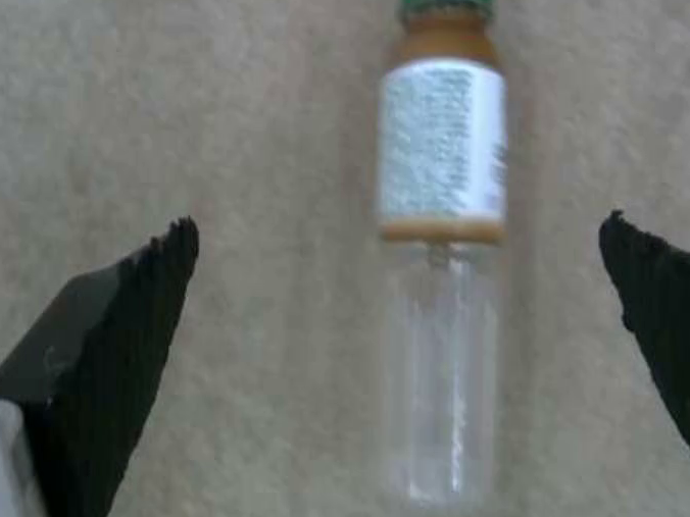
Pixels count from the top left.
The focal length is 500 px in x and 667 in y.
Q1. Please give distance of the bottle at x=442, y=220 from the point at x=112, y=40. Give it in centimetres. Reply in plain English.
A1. I get 20.5 cm.

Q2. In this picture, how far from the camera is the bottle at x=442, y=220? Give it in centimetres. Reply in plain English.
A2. Estimated at 19.4 cm.

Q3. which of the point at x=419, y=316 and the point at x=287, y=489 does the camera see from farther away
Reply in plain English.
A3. The farther one is the point at x=287, y=489.

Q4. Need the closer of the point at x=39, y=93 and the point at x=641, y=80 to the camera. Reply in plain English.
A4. The point at x=641, y=80 is nearer.

